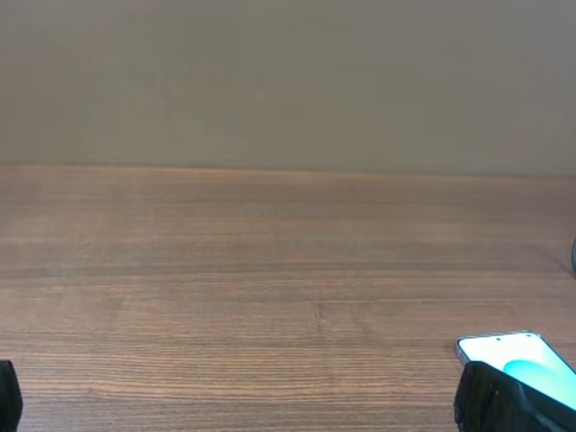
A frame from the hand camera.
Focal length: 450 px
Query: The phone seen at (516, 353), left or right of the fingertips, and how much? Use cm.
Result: 20.1 cm to the right
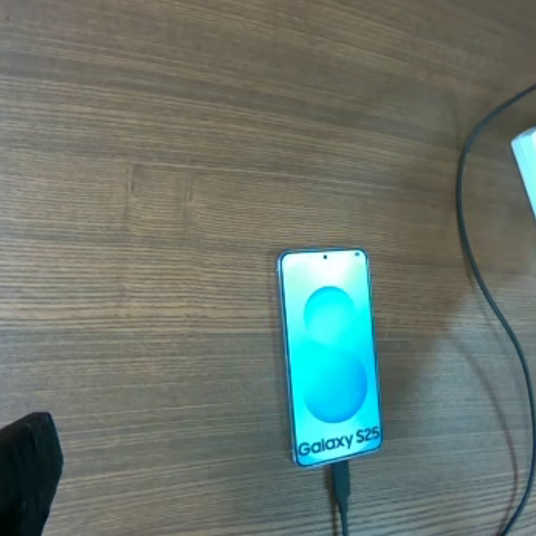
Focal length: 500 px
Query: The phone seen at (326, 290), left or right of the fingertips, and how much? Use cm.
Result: 1.2 cm to the right
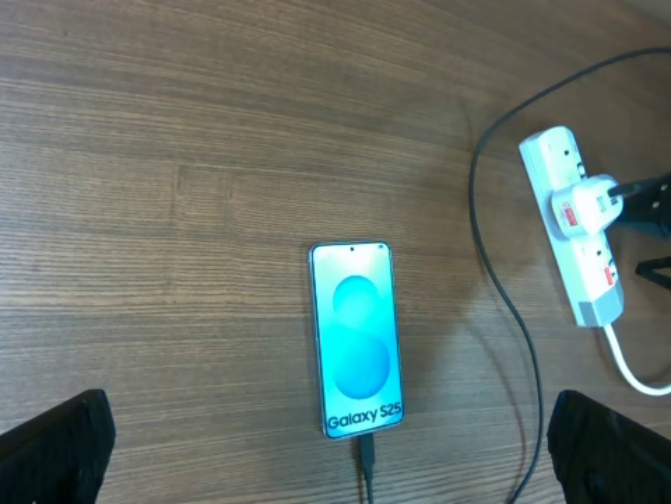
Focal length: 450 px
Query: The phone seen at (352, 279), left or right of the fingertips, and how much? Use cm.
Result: 1.2 cm to the right
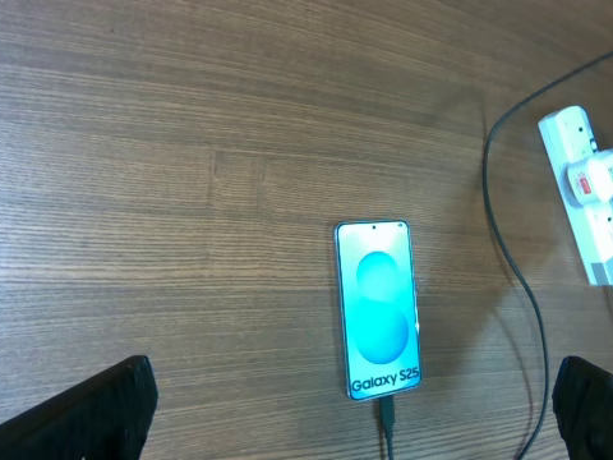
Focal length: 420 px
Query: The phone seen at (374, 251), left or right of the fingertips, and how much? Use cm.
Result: 1.2 cm to the right
